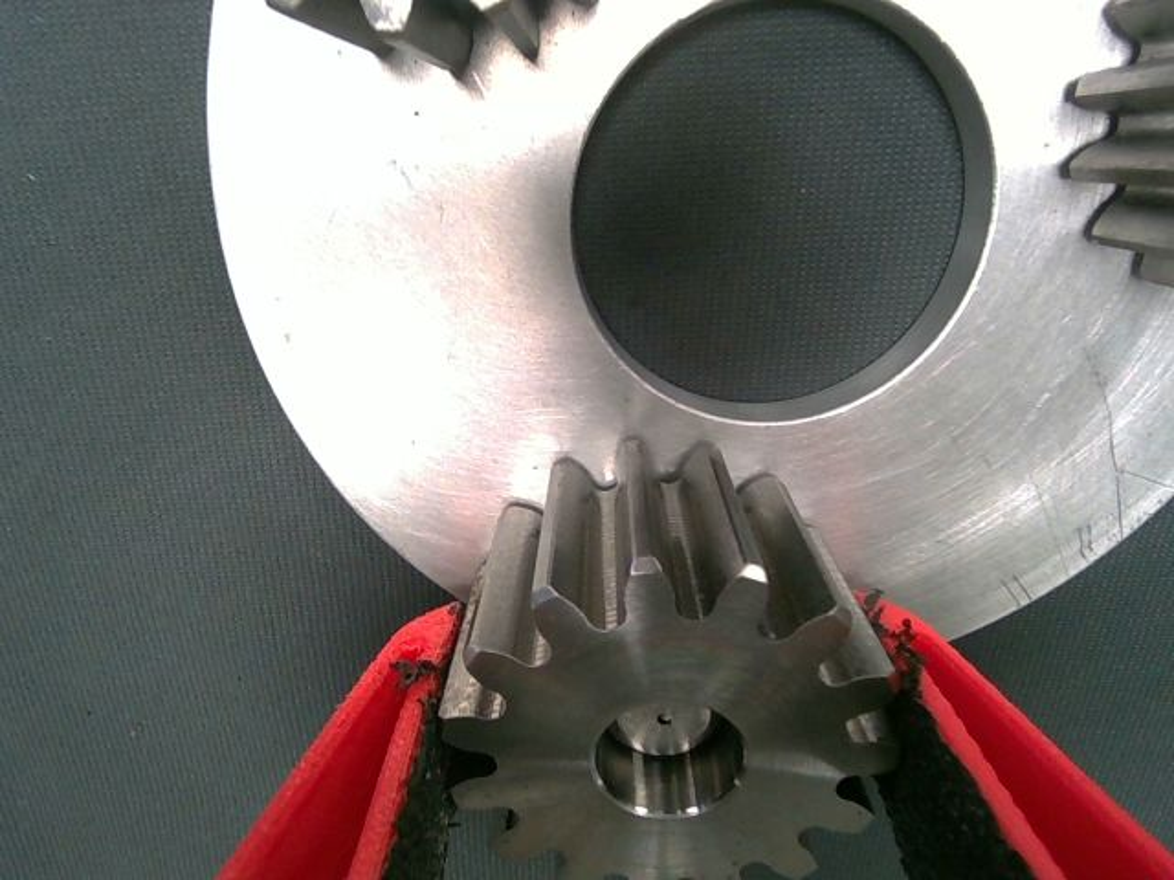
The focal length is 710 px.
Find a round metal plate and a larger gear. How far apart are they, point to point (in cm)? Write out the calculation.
Round metal plate: at (393, 197), depth ≈ 8.2 cm
Larger gear: at (670, 677), depth ≈ 7.1 cm
Difference in the image plane ≈ 6.1 cm
Depth difference = 8.2 - 7.1 = 1.1 cm
Straight-line distance = √(difference in the image plane² + depth difference²) = √(6.1² + 1.1²) = 6.2 cm
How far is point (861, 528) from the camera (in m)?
0.099
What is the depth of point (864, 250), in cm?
9.1
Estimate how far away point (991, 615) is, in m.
0.104
